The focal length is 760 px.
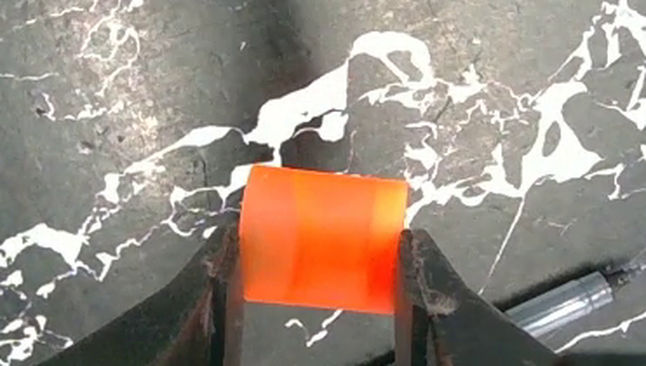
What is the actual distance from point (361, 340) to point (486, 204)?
53mm

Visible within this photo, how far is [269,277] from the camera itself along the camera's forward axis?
0.471ft

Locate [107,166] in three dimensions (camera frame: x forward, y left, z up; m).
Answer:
(0.197, 0.055, 0.004)

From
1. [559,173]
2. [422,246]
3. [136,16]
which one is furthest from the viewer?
[559,173]

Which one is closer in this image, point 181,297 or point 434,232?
point 181,297

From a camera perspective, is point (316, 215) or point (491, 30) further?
point (491, 30)

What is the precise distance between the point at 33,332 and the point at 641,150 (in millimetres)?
174

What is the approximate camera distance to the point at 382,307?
0.470ft

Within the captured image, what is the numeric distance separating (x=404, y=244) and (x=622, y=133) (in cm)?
9.8

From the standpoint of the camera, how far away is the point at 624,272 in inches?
8.50

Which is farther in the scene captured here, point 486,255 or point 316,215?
point 486,255

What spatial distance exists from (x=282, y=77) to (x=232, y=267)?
0.076 meters

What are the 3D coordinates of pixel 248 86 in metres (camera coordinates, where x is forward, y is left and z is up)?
(0.192, 0.019, 0.025)

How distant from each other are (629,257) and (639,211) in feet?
0.046

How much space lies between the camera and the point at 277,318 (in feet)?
0.704

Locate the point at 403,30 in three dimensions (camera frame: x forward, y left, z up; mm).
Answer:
(189, -20, 39)

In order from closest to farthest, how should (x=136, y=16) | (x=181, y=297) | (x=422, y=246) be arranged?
(x=181, y=297) < (x=422, y=246) < (x=136, y=16)

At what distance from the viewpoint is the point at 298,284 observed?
143 millimetres

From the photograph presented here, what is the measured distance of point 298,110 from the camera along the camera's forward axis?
19.5cm

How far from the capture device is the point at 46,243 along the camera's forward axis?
20.3cm

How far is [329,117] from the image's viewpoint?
19.6 centimetres

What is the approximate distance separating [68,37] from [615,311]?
0.169 m

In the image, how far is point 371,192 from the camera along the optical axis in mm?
143
